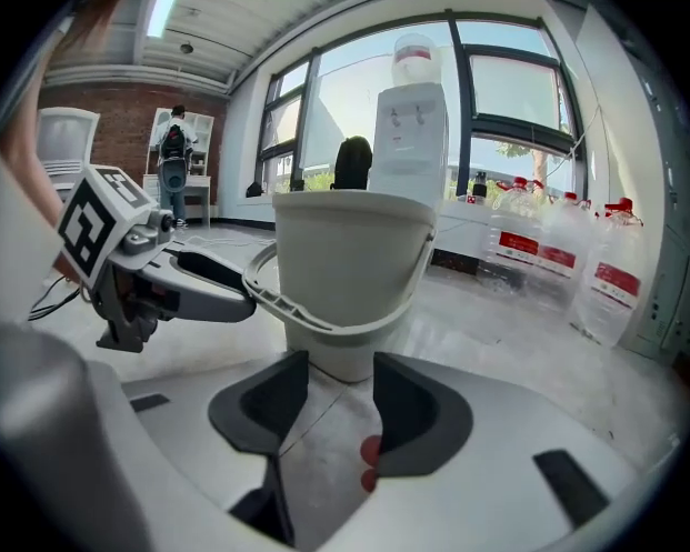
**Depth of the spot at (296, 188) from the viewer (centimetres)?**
approx. 163.5 centimetres

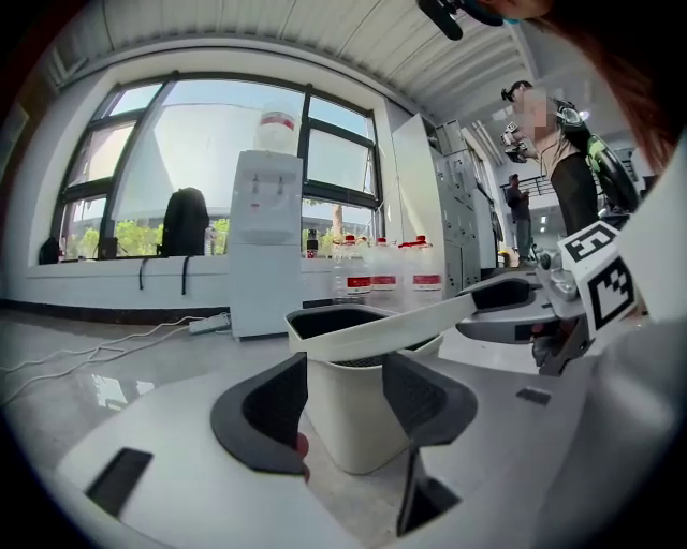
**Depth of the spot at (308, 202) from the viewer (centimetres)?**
approx. 139.2 centimetres

